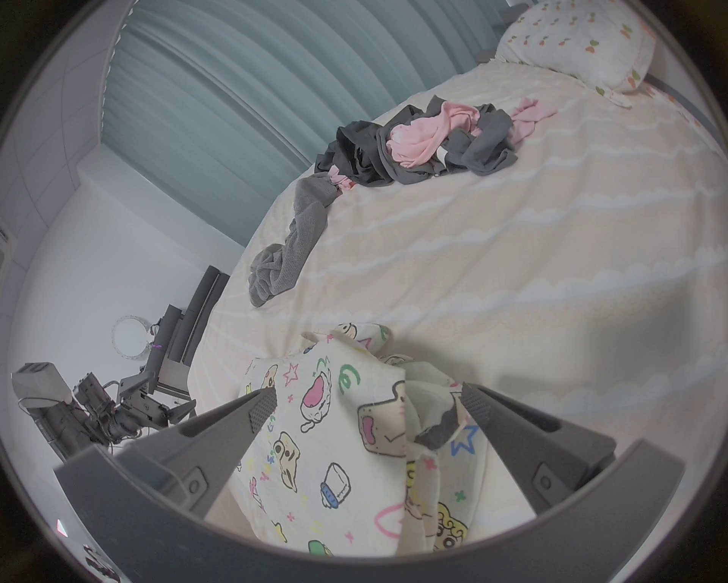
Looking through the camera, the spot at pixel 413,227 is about 23.3 cm away.
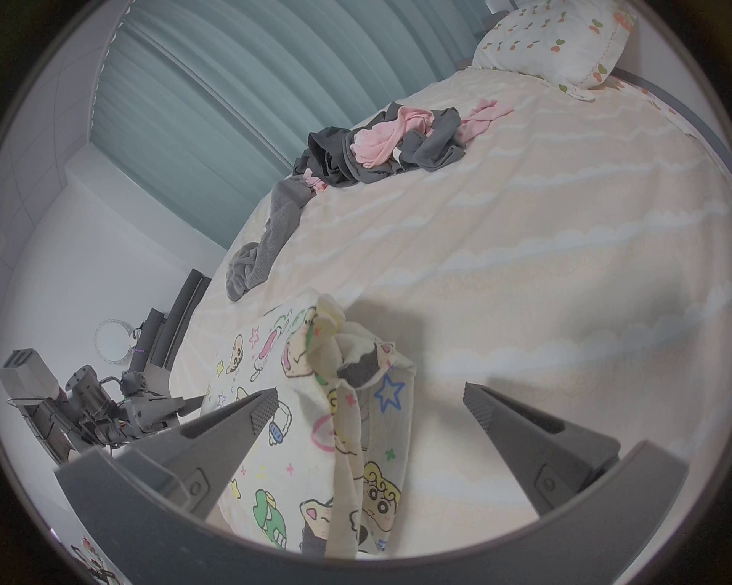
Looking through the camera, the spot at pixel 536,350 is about 9.0 cm away.
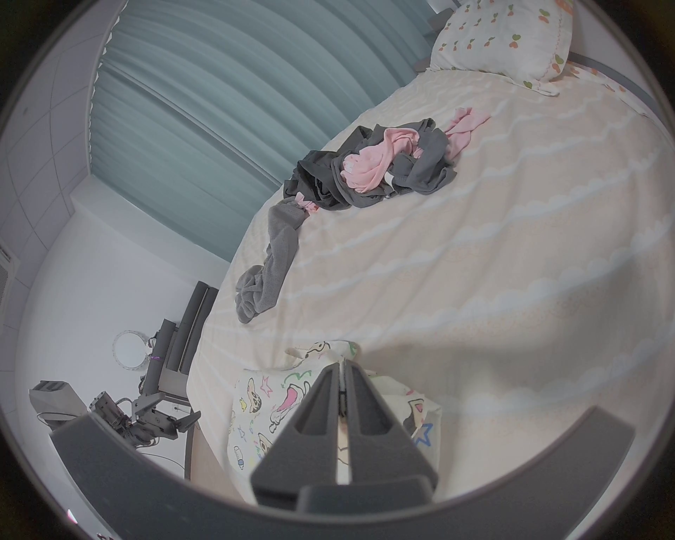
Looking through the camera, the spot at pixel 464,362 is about 11.7 cm away.
